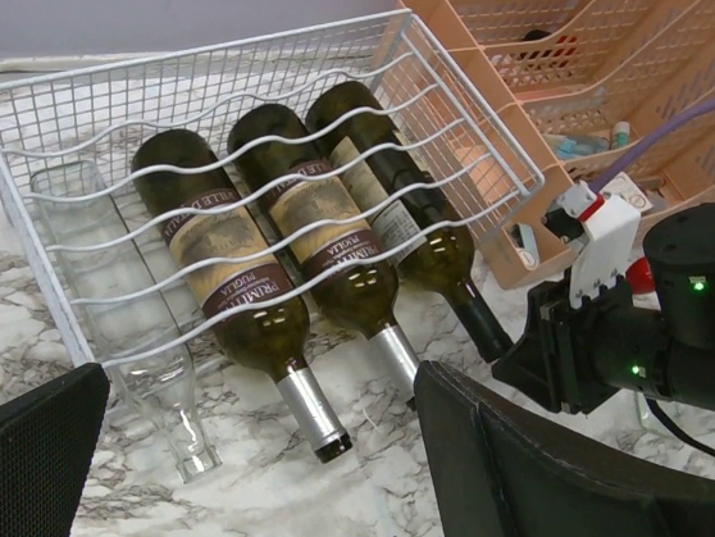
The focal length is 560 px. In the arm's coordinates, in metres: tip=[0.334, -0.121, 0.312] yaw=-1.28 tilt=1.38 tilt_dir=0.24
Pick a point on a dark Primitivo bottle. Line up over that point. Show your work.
Dark Primitivo bottle: pixel (355, 294)
Spot straight below the gripper: (172, 523)
Gap right in the picture ≈ 0.123 m
Gap up in the picture ≈ 0.167 m
Picture right, in the arm's axes = (cos(yaw), sin(yaw)) = (cos(-1.28), sin(-1.28)) = (0.287, -0.958)
Picture up, in the arm's axes = (-sin(yaw), cos(yaw)) = (0.958, 0.287)
Move = gap right * picture right + gap up * picture up = 0.123 * (0.287, -0.958) + 0.167 * (0.958, 0.287) = (0.195, -0.070) m
New position = tip + move = (0.334, -0.121) + (0.195, -0.070) = (0.529, -0.191) m
Length of the move = sqrt(0.195^2 + (-0.070)^2) = 0.207 m
Already lined up (within 0.02 m)? 0.207 >= 0.02, so no
